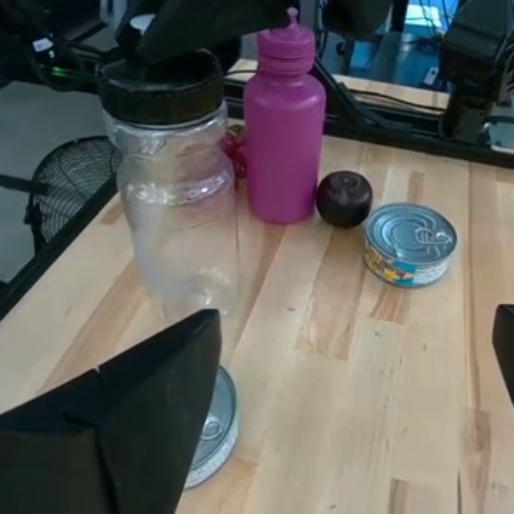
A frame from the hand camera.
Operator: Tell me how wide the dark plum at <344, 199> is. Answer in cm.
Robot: 5.3 centimeters.
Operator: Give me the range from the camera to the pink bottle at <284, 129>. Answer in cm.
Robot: 39.9 centimeters.
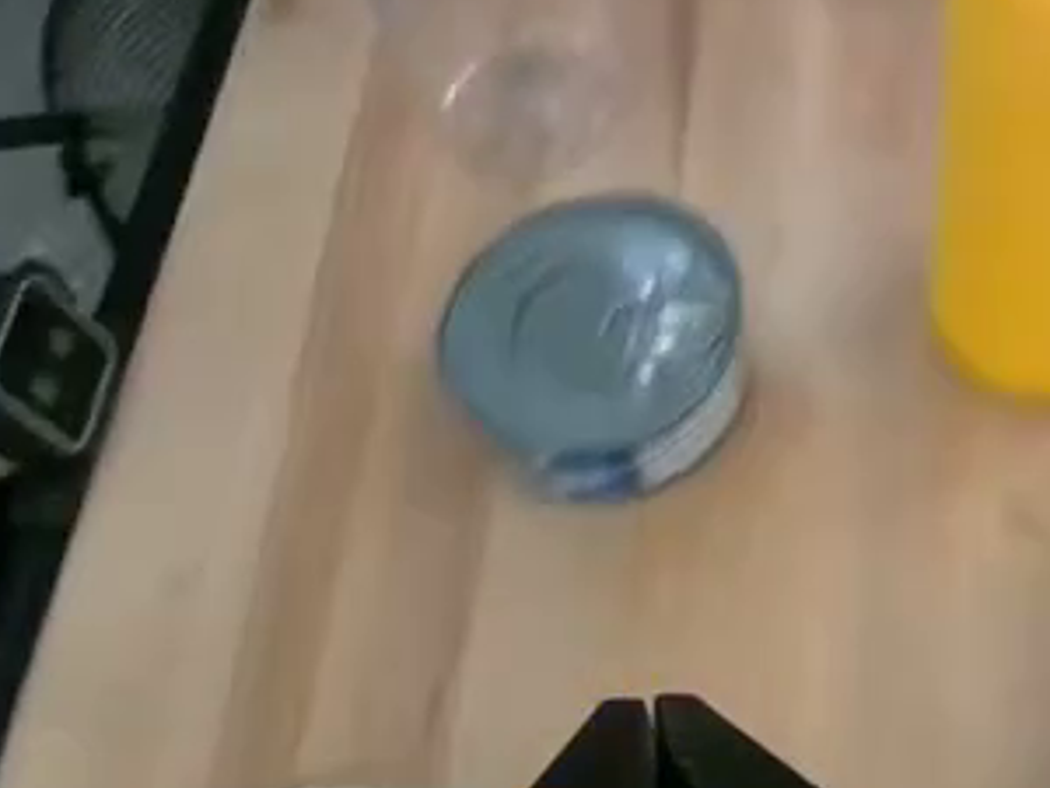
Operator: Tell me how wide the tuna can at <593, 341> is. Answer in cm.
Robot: 8.3 centimeters.
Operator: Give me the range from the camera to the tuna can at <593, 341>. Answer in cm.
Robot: 31.3 centimeters.
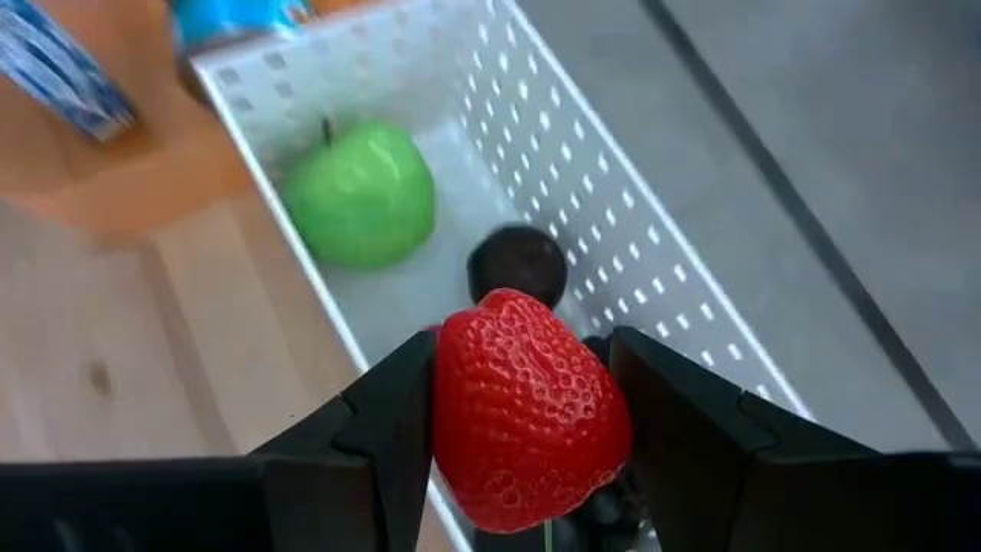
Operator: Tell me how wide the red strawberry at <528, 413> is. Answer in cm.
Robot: 3.6 centimeters.
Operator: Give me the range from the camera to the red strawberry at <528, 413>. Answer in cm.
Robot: 8.7 centimeters.
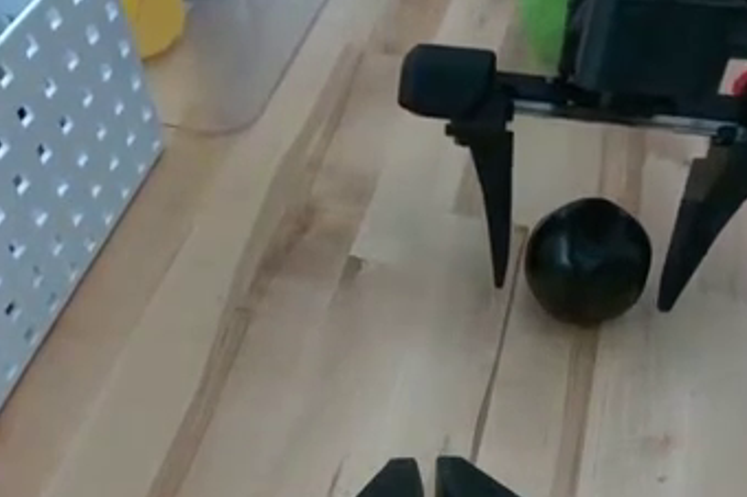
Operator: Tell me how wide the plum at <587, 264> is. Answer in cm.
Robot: 5.5 centimeters.
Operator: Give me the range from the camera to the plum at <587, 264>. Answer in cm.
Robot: 31.2 centimeters.
